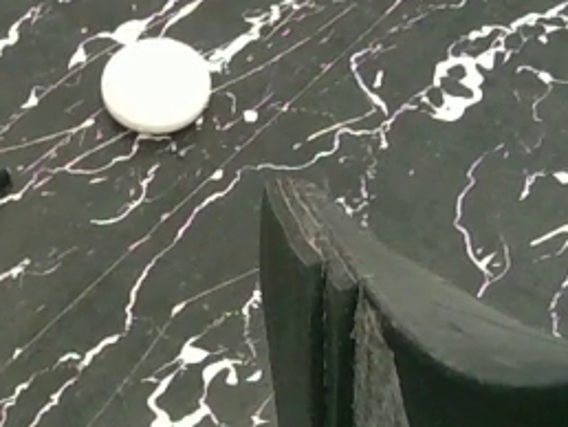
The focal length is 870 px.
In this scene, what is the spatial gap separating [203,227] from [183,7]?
0.435ft

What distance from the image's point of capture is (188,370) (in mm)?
329

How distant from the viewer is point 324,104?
15.88 inches

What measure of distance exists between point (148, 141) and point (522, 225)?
0.162 meters

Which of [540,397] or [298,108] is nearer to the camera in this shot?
[540,397]

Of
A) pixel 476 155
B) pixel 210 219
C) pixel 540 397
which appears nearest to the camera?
pixel 540 397

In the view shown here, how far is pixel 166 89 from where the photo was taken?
0.382m

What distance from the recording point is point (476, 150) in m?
0.394

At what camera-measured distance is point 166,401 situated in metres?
0.322

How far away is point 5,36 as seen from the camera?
0.416 m

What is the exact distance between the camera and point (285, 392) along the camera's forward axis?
12.9 centimetres

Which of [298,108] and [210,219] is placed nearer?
[210,219]

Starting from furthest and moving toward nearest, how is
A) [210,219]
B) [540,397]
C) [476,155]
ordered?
[476,155]
[210,219]
[540,397]

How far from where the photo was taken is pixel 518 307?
35.3 centimetres

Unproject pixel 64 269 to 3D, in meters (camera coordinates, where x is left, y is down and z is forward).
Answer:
(0.089, 0.023, 0.348)

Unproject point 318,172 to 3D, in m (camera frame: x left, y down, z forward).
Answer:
(-0.014, -0.018, 0.383)

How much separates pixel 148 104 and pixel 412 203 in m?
0.121

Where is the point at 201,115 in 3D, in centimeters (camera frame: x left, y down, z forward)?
(3.8, -4.5, 39.6)

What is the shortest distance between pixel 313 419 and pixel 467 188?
286 mm

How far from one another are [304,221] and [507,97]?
1.031 feet

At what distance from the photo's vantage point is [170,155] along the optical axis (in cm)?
38.2

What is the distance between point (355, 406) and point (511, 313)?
0.276 m
